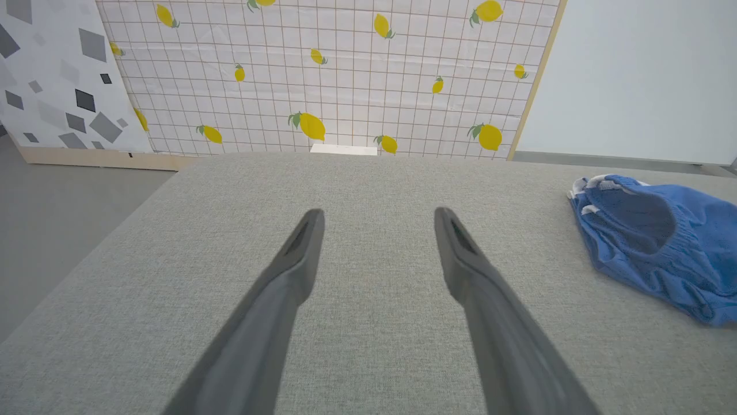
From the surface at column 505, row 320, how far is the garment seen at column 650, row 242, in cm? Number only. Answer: 26.2
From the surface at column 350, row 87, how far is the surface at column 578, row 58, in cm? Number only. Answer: 80.1
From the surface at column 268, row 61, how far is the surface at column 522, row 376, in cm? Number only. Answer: 92.7
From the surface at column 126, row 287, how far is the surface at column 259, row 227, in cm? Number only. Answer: 12.0
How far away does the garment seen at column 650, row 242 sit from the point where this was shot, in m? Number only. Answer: 0.232
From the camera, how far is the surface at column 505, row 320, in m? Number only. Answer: 0.073
